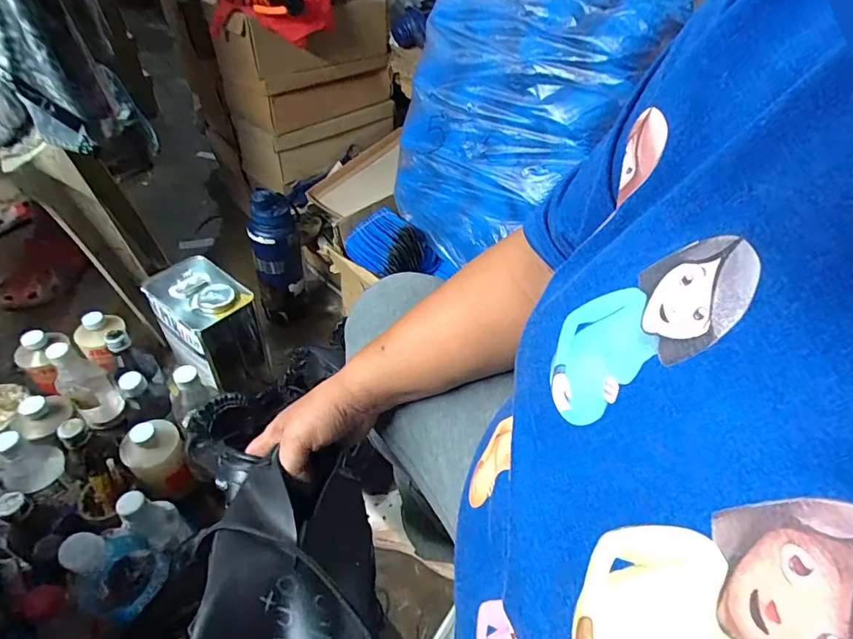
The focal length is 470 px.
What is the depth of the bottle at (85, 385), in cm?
74.4
